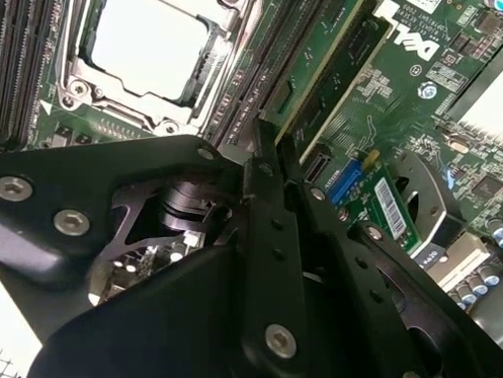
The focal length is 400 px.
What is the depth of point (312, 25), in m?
0.169
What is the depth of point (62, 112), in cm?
20.1
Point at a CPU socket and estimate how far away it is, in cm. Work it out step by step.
Pixel: (164, 23)
Opposite edges: (76, 15), (241, 51)
Apparent span = √((241 − 76)² + (51 − 15)²) = 169 px
Actual span ≈ 7.3 cm
Distance from the camera = focal length × actual span / apparent span = 400 × 7.3 / 169 = 17.3 cm
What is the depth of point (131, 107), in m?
0.192
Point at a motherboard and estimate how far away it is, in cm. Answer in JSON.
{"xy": [400, 49], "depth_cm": 17.3}
